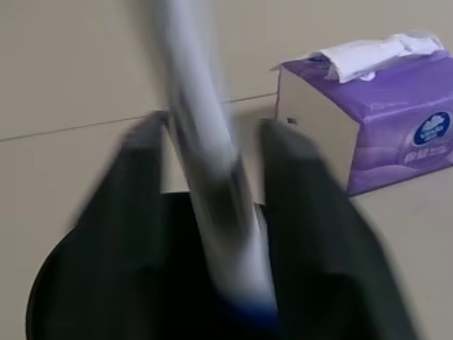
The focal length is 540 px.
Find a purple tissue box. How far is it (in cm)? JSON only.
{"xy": [408, 123], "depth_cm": 33.8}
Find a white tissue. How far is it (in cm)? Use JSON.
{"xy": [358, 59], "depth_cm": 35.9}
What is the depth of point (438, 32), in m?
0.605
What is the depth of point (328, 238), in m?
0.084
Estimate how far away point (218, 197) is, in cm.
11.6
